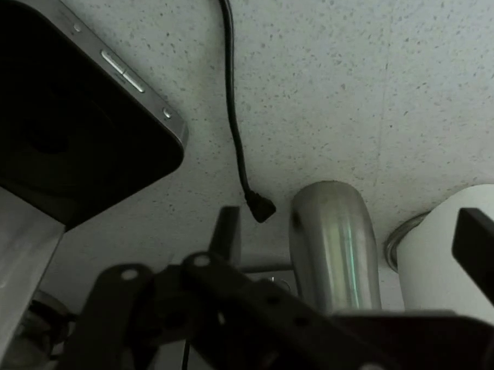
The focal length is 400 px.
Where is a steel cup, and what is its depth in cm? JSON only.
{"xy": [333, 245], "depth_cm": 36.4}
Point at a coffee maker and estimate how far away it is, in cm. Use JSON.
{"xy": [47, 140], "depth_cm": 32.5}
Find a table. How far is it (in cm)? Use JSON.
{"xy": [355, 103], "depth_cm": 34.3}
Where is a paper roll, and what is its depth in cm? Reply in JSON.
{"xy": [431, 266], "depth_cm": 40.3}
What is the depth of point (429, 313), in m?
0.098
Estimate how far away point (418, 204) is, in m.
0.434
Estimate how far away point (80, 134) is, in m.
0.321
